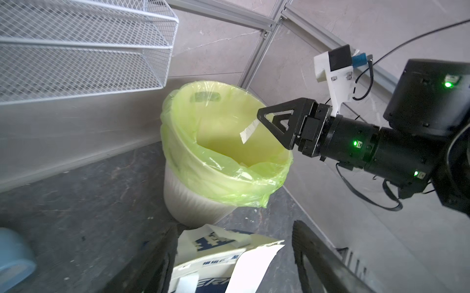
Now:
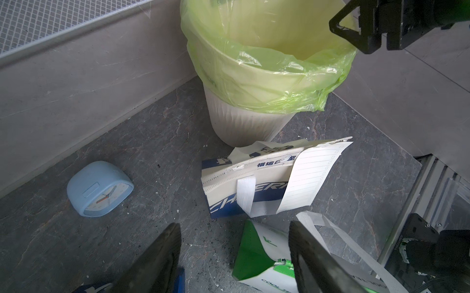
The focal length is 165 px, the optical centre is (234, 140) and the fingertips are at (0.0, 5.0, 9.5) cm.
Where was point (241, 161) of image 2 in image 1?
[188, 259]
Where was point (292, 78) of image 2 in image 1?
[243, 184]
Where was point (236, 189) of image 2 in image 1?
[176, 287]
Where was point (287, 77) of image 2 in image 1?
[239, 182]
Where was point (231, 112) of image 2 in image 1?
[187, 194]
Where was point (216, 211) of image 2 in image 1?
out of view
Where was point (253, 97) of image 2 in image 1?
[210, 189]
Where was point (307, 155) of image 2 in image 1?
[248, 255]
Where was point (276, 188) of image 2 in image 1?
[218, 284]
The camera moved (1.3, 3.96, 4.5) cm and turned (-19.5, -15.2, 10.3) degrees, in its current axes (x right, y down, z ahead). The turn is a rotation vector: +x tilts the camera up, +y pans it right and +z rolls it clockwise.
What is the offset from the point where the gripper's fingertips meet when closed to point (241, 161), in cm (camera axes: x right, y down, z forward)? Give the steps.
In image 1: (188, 259)
Lens distortion: small, but non-square pixels can throw off triangulation
Depth by eye ~ 19.1 cm
Right of the camera = (x - centre x) * depth / focal length = (241 - 234) * 19.1 / 165 = 0.8 cm
Down from the camera = (y - centre y) * depth / focal length = (161 - 140) * 19.1 / 165 = 2.4 cm
From the fingertips = (right, down, depth) - fingertips = (0.8, 2.4, 19.1) - (0.0, 5.0, 9.5) = (0.8, -2.6, 9.6) cm
Is that point where the fingertips would close? no
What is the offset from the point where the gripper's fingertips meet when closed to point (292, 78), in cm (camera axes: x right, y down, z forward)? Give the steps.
In image 1: (243, 184)
Lens distortion: small, but non-square pixels can throw off triangulation
Depth by eye ~ 20.6 cm
Right of the camera ~ 7.3 cm
Down from the camera ~ -7.2 cm
From the fingertips = (right, down, depth) - fingertips = (7.3, -7.2, 20.6) - (0.0, 5.0, 9.5) = (7.3, -12.2, 11.1) cm
Is that point where the fingertips would close? no
